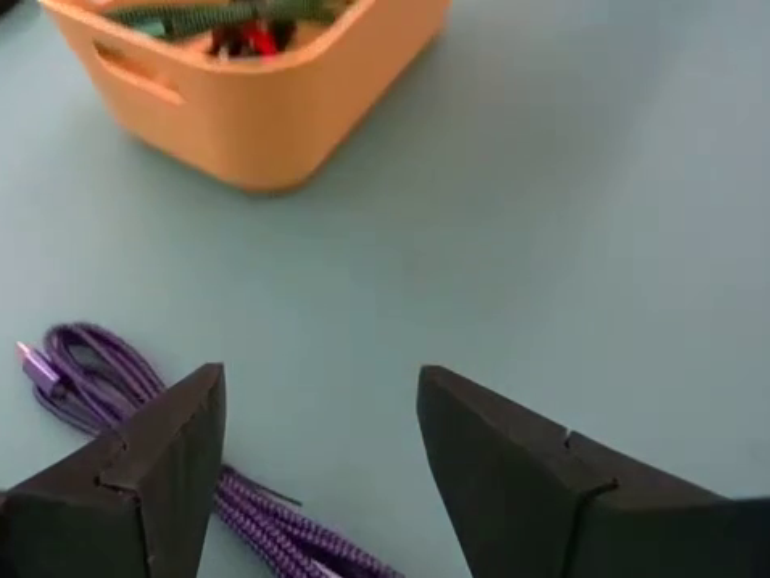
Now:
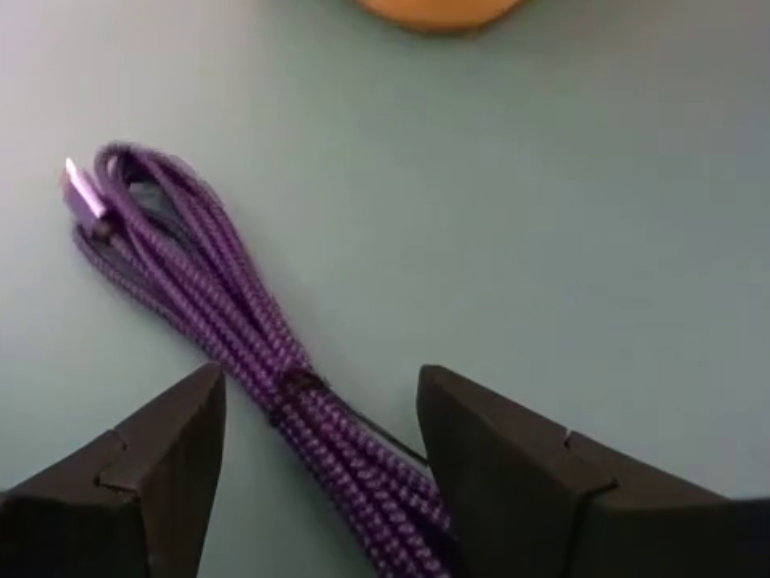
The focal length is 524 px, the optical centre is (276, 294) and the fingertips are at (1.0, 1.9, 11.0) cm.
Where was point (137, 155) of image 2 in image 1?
[73, 330]
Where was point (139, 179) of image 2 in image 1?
[73, 344]
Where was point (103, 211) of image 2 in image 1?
[58, 377]
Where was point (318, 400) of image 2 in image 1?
[229, 480]
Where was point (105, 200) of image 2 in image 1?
[55, 368]
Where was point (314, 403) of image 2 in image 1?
[232, 487]
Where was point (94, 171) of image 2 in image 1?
[43, 348]
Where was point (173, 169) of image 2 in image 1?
[101, 335]
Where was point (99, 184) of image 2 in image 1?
[48, 357]
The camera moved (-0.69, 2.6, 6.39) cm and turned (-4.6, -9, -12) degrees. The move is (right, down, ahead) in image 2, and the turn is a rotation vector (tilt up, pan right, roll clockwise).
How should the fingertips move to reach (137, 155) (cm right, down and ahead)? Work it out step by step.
In image 1: (73, 330)
Lens distortion: small
Corrected for the turn = (73, 330) rotated by (4.6, 9, 12) degrees = (164, 255)
Parallax in y = 255 − 155 = 100 px
Pixels from centre = 255 − 294 = -39 px
Depth = (focal length × move down − pixels from centre × move ahead) / parallax = (524 × 2.6 − (-39) × 6.39) / 100 = (1362.4 − (-249.21)) / 100 = 1611.61 / 100 = 16.1 cm
Right of the camera = (x − centre x) × depth / focal length = (137 − 276) × 16.1 / 524 = -4.3 cm
Down from the camera = (y − centre y) × depth / focal length = (155 − 294) × 16.1 / 524 = -4.3 cm
Offset = (right, down, depth) − fingertips = (-4.3, -4.3, 16.1) − (1.0, 1.9, 11.0) = (-5.3, -6.2, 5.1) cm
If I closed now, would that point be between the fingertips? no
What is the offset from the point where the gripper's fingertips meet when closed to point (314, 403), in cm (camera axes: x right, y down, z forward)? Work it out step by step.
In image 1: (232, 487)
Lens distortion: small
Corrected for the turn = (232, 487) rotated by (4.6, 9, 12) degrees = (280, 435)
Parallax in x = 280 − 314 = -34 px
Pixels from centre = 280 − 276 = 4 px
Depth = (focal length × move right − pixels from centre × move ahead) / parallax = (524 × (-0.69) − 4 × 6.39) / (-34) = (-361.56 − 25.56) / (-34) = -387.12 / (-34) = 11.4 cm
Right of the camera = (x − centre x) × depth / focal length = (314 − 276) × 11.4 / 524 = 0.8 cm
Down from the camera = (y − centre y) × depth / focal length = (403 − 294) × 11.4 / 524 = 2.4 cm
Offset = (right, down, depth) − fingertips = (0.8, 2.4, 11.4) − (1.0, 1.9, 11.0) = (-0.2, 0.5, 0.4) cm
If I closed now, would that point be between the fingertips? yes
